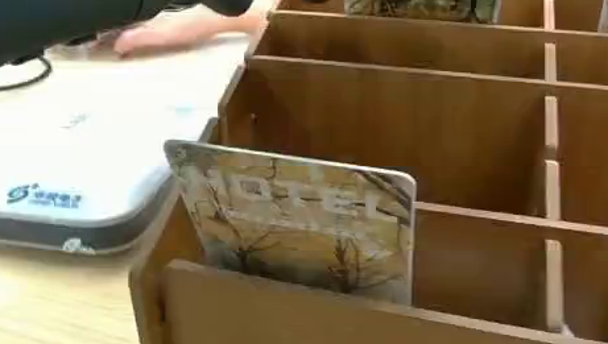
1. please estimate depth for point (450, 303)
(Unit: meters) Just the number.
0.157
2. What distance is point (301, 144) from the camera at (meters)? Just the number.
0.198
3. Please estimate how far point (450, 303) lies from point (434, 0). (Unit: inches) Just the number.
3.8
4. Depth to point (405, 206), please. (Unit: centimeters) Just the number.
11.4
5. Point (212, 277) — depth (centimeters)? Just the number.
14.4
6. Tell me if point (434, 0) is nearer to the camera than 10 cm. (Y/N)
N.
